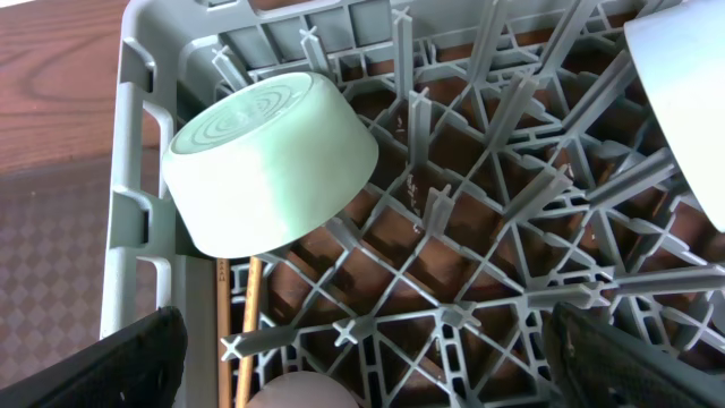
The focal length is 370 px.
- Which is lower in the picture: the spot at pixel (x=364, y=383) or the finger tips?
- the spot at pixel (x=364, y=383)
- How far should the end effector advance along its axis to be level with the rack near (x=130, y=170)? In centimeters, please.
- about 11.0 cm
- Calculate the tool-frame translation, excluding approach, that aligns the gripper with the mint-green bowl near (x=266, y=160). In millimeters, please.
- 41 mm to the left / 21 mm up
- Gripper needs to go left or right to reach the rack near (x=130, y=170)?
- left
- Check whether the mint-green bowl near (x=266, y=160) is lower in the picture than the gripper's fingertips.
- no
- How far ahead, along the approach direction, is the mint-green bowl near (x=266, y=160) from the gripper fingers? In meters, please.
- about 0.083 m
